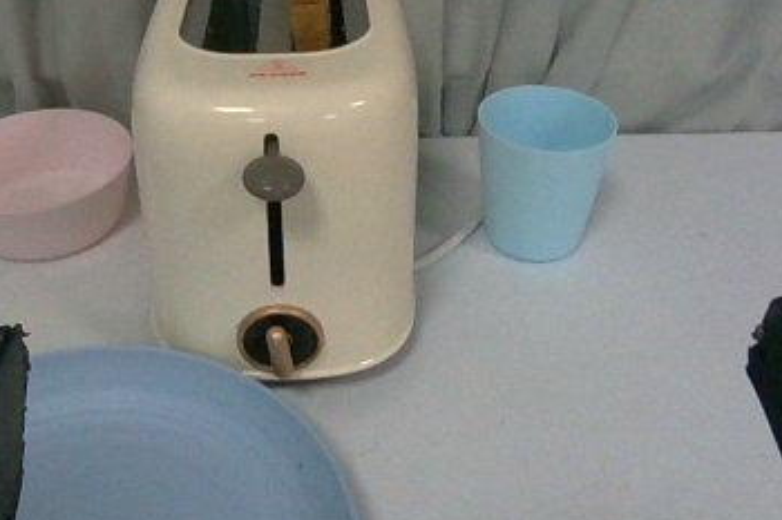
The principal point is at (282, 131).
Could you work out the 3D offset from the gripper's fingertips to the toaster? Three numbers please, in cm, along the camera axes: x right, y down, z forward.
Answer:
(-4.1, -0.8, 27.2)
